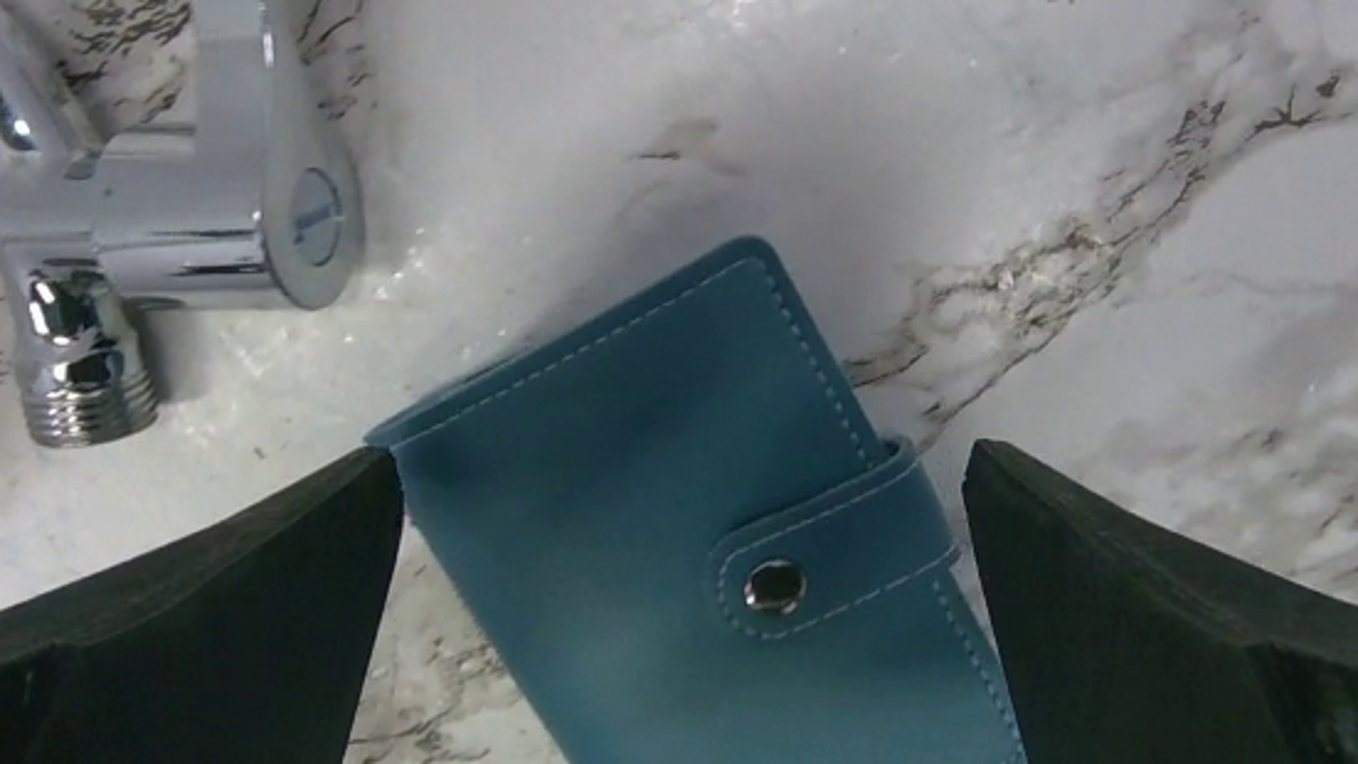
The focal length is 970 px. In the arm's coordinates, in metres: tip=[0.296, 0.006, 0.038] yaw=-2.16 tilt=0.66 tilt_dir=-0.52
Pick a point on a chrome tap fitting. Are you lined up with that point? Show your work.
Chrome tap fitting: pixel (156, 237)
Going straight down, the gripper lands at: (681, 459)
Gap right in the picture ≈ -0.076 m
Gap up in the picture ≈ 0.037 m
Picture right, in the arm's axes = (cos(yaw), sin(yaw)) = (cos(-2.16), sin(-2.16)) = (-0.556, -0.831)
Picture up, in the arm's axes = (-sin(yaw), cos(yaw)) = (0.831, -0.556)
Move = gap right × picture right + gap up × picture up = -0.076 × (-0.556, -0.831) + 0.037 × (0.831, -0.556) = (0.073, 0.043) m
New position = tip + move = (0.296, 0.006) + (0.073, 0.043) = (0.369, 0.049) m
Length of the move = √(0.073² + 0.043²) = 0.085 m
Lined up (within 0.02 m)? 0.085 ≥ 0.02, so no
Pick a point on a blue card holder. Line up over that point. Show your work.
Blue card holder: pixel (713, 693)
Going straight down, the gripper lands at: (681, 459)
Gap right in the picture ≈ 0.004 m
Gap up in the picture ≈ -0.042 m
Picture right, in the arm's axes = (cos(yaw), sin(yaw)) = (cos(-2.16), sin(-2.16)) = (-0.556, -0.831)
Picture up, in the arm's axes = (-sin(yaw), cos(yaw)) = (0.831, -0.556)
Move = gap right × picture right + gap up × picture up = 0.004 × (-0.556, -0.831) + (-0.042) × (0.831, -0.556) = (-0.037, 0.020) m
New position = tip + move = (0.296, 0.006) + (-0.037, 0.020) = (0.259, 0.026) m
Length of the move = √((-0.037)² + 0.020²) = 0.042 m
Already lined up (within 0.02 m)? 0.042 ≥ 0.02, so no
